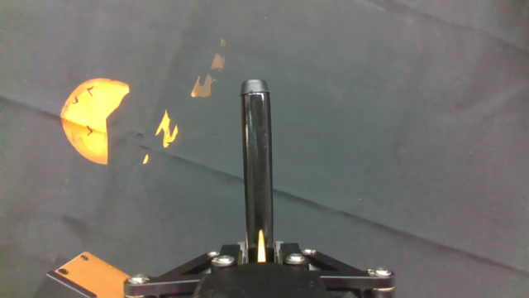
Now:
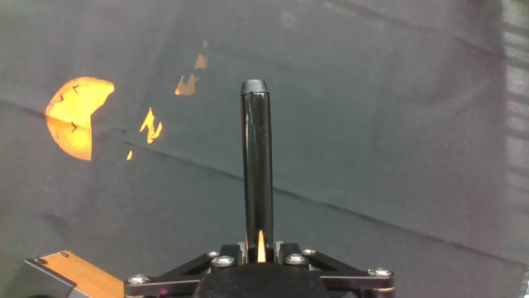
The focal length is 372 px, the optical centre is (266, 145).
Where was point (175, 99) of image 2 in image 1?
[191, 102]
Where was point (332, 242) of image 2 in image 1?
[346, 250]
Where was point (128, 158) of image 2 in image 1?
[144, 162]
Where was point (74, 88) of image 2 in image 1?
[89, 90]
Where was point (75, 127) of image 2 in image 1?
[91, 131]
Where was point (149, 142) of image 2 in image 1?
[165, 146]
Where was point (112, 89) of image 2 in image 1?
[127, 91]
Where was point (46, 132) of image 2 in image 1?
[62, 135]
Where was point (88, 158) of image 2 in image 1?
[105, 162]
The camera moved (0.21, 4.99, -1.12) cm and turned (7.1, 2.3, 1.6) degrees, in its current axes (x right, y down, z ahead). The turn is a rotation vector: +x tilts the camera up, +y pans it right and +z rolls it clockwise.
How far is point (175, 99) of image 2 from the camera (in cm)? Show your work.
Same point in image 1: (191, 102)
Lens distortion: small
Corrected for the turn = (191, 102) rotated by (-7.1, -2.3, -1.6) degrees = (175, 150)
Shift in y = 150 - 99 = 51 px
Pixels from centre = 150 - 145 = 5 px
Depth = (focal length * move down - pixels from centre * move ahead) / shift = (372 * 4.99 - 5 * (-1.12)) / 51 = (1856.28 - (-5.6)) / 51 = 1861.88 / 51 = 36.5 cm
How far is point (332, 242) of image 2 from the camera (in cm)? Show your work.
Same point in image 1: (346, 250)
Lens distortion: small
Corrected for the turn = (346, 250) rotated by (-7.1, -2.3, -1.6) degrees = (337, 299)
Shift in y = 299 - 242 = 57 px
Pixels from centre = 299 - 145 = 154 px
Depth = (focal length * move down - pixels from centre * move ahead) / shift = (372 * 4.99 - 154 * (-1.12)) / 57 = (1856.28 - (-172.48)) / 57 = 2028.76 / 57 = 35.6 cm
